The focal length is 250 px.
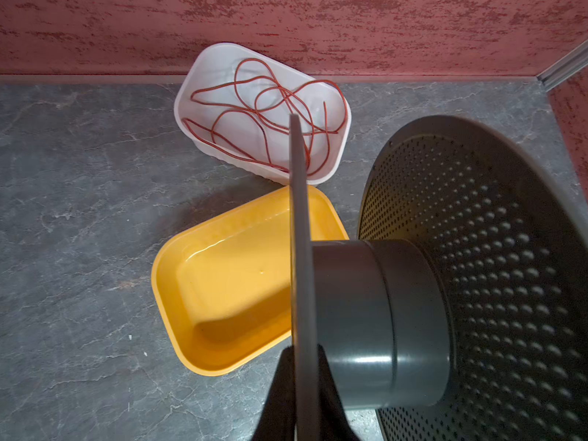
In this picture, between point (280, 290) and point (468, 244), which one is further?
point (280, 290)

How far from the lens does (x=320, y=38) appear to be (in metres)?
0.41

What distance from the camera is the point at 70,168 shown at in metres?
0.37

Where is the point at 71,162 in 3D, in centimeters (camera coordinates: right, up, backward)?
(-32.6, 7.9, -37.4)

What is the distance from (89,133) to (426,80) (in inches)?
24.33

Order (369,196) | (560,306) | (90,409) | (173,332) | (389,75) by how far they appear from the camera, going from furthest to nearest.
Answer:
(389,75) → (90,409) → (173,332) → (369,196) → (560,306)

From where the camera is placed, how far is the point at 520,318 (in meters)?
0.07

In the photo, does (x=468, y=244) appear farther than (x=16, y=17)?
No

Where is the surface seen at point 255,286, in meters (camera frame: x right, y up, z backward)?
(-0.056, -0.091, -0.370)

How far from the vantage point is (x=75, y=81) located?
402 mm

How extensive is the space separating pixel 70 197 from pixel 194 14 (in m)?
0.30

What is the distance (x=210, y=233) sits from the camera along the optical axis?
343 millimetres

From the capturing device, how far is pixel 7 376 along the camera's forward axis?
0.31 m

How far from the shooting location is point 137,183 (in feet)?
1.25

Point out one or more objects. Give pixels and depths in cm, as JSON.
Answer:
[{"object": "white tray", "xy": [180, 111], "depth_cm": 35.2}]

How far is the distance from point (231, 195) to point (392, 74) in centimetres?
39.9

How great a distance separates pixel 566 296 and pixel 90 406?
454 mm

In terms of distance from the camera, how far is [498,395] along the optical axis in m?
0.07
